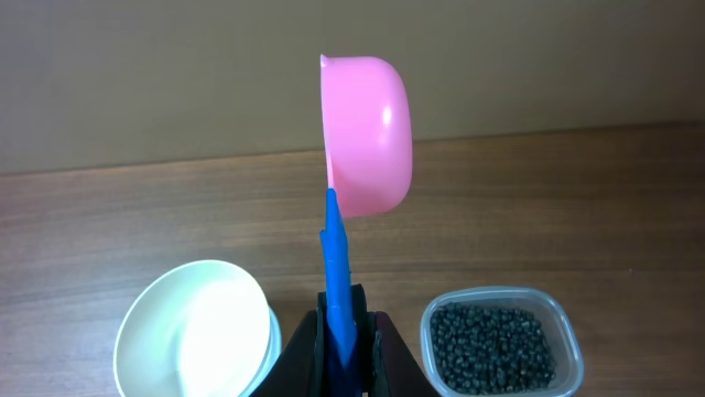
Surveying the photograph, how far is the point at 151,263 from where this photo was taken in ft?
1.781

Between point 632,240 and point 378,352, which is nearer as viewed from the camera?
point 378,352

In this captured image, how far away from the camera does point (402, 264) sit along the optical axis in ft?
1.686

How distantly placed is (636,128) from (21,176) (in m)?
1.114

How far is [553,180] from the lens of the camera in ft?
1.873

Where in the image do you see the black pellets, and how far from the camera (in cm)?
(490, 347), 39.6 cm

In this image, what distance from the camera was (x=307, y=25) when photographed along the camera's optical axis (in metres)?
0.444

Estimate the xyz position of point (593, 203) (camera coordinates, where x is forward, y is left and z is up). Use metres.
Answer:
(0.544, -0.375, -0.009)

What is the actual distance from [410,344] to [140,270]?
410 mm

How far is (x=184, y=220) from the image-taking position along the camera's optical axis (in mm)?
580

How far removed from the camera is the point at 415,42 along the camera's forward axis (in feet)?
1.543

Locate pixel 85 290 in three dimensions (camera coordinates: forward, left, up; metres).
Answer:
(0.526, 0.392, -0.138)

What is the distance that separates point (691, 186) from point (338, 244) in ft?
2.305

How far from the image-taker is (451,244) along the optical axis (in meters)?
0.524

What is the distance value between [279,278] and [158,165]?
331mm

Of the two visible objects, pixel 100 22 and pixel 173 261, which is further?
pixel 173 261

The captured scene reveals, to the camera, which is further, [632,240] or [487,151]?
[487,151]

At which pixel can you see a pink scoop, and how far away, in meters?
[373,131], 0.112 meters

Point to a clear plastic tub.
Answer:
(561,321)

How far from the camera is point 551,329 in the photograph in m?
0.403
